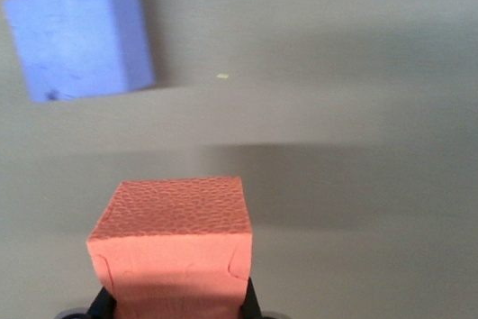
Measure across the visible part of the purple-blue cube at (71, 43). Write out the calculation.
Actual size ≈ 8.0 cm
Endpoints: (18, 54), (145, 30)
Size in pixels = √((145 − 18)² + (54 − 30)²) = 129 px
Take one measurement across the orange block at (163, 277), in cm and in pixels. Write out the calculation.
Actual size ≈ 5.6 cm
Endpoints: (100, 280), (248, 273)
Size in pixels = √((248 − 100)² + (280 − 273)²) = 148 px
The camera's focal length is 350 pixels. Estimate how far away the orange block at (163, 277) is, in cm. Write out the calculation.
Depth = focal length × actual size / size in pixels = 350 × 5.6 / 148 = 13.2 cm
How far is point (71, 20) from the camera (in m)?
0.187
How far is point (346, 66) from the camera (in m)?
0.232
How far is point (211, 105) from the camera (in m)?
0.252
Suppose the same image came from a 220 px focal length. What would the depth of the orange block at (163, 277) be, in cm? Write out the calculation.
Depth = focal length × actual size / size in pixels = 220 × 5.6 / 148 = 8.3 cm
